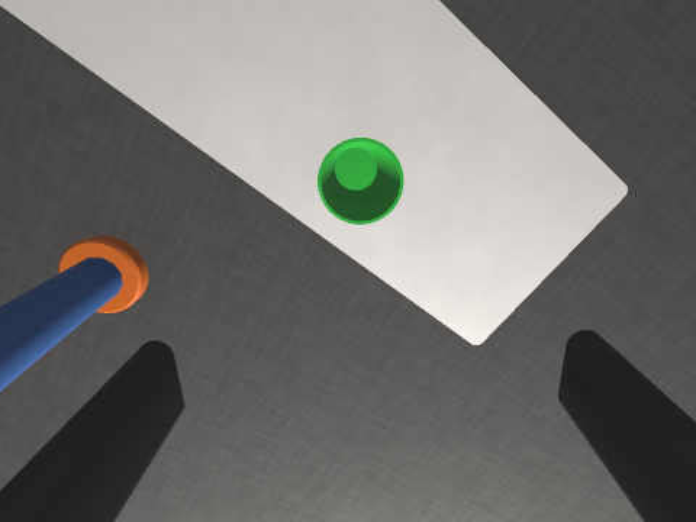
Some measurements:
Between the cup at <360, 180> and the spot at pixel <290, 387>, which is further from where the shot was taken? the spot at pixel <290, 387>
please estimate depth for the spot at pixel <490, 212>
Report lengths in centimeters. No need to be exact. 46 centimeters
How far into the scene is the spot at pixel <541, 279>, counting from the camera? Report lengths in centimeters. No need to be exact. 49 centimeters
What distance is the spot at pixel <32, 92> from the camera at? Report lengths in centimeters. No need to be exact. 41 centimeters
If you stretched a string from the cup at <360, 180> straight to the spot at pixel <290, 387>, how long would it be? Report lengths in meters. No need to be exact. 0.29 meters
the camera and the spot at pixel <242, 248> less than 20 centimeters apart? no
